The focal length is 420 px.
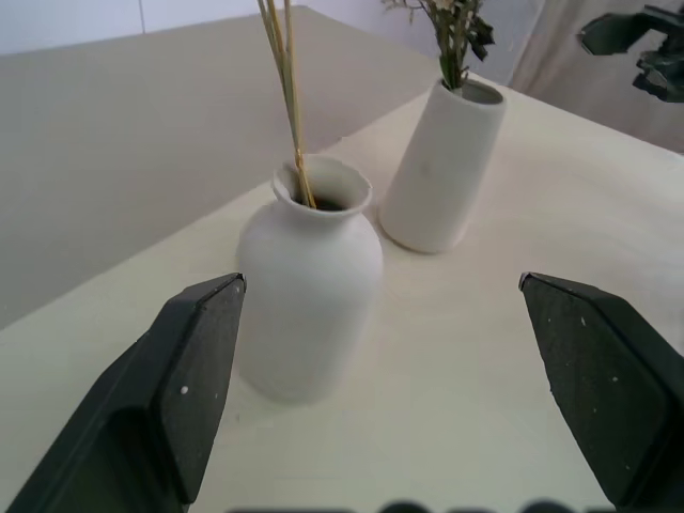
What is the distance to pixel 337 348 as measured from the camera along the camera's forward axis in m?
0.227

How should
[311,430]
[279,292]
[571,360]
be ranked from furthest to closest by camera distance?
[311,430], [279,292], [571,360]

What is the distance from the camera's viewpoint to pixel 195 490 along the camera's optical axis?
0.071m

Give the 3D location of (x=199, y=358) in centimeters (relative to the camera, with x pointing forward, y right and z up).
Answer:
(7.2, -2.5, -1.7)

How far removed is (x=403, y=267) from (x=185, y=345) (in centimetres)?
30.6

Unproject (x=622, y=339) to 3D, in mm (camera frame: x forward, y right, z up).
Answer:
(68, 46, -13)

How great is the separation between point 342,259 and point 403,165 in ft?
0.599

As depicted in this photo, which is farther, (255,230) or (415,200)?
(415,200)

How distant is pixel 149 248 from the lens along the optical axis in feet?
1.078

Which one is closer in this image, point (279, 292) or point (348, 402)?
point (279, 292)

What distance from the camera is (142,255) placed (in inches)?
12.66

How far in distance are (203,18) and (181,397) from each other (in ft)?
2.612

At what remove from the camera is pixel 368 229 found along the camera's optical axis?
0.698ft

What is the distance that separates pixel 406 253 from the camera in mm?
376

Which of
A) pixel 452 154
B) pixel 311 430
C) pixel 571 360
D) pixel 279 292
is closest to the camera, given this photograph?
pixel 571 360

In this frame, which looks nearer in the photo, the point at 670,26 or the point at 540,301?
the point at 540,301

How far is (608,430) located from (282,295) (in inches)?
5.48

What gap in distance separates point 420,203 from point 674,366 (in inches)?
11.32

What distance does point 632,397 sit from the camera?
0.213 feet

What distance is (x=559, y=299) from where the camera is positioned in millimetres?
87

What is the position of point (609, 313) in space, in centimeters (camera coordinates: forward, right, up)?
(7.3, 4.7, -1.0)

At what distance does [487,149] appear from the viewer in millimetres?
320

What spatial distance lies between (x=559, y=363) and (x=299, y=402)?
19.0 centimetres
